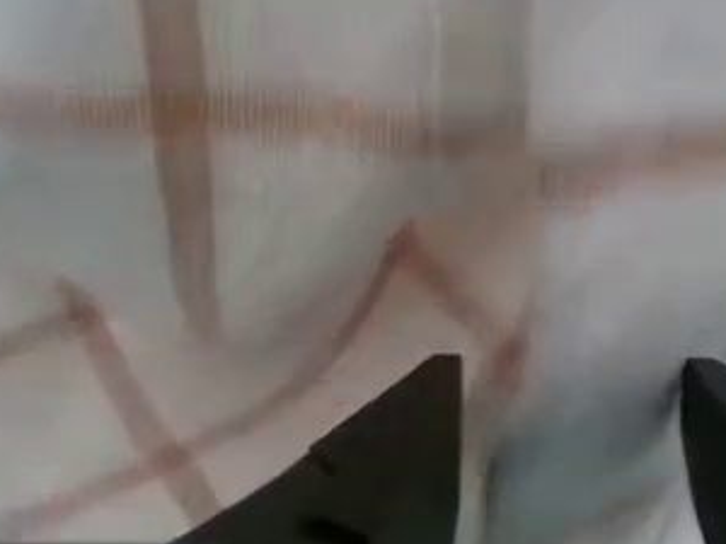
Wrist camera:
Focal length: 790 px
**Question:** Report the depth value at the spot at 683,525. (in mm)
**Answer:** 129 mm, roughly.

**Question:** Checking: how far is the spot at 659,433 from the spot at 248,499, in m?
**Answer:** Around 0.072 m, point to point.

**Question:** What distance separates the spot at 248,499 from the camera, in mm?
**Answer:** The spot at 248,499 sits about 68 mm away.

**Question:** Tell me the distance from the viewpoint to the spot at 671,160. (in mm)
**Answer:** 108 mm from the camera.

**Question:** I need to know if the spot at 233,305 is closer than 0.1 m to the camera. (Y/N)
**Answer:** N

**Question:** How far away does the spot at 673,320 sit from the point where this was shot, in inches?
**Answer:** The depth is 4.4 in.

